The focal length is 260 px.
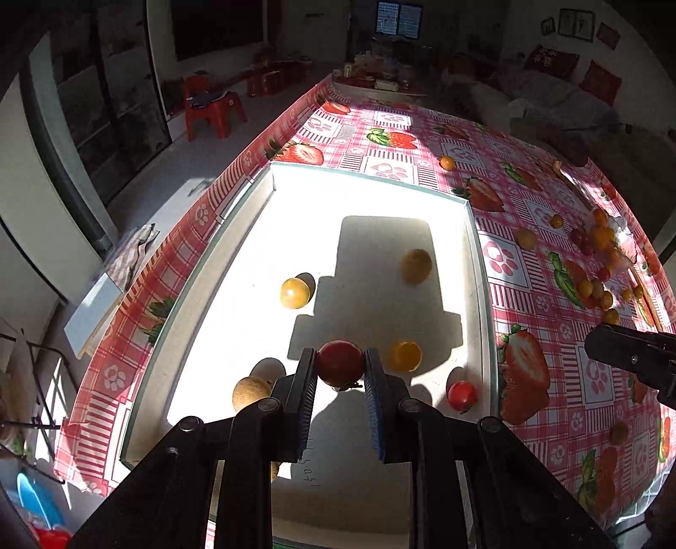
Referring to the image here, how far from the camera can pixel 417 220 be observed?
0.251 metres

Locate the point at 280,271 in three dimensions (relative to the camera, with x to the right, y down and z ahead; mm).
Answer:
(-48, -14, 204)

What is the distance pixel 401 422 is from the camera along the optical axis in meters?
0.075

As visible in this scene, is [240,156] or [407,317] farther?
[240,156]

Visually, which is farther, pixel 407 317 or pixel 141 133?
pixel 141 133

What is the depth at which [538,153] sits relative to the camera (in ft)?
1.519

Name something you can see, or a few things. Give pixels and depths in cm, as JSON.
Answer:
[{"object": "white tray", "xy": [372, 182], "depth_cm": 23.9}, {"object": "small red tomato", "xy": [462, 395], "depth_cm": 14.4}]

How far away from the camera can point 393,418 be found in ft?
0.250

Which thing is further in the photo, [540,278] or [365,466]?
[540,278]

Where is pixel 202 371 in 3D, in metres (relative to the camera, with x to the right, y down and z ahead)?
(-0.094, 0.057, 0.153)

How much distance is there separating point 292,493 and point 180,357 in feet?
0.383

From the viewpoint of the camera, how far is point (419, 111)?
49.0cm

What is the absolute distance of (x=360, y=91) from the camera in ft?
4.330

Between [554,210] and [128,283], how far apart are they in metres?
1.358

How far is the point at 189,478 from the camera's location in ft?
0.147

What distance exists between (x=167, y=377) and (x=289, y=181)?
0.216 metres

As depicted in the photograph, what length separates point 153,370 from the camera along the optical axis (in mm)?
124
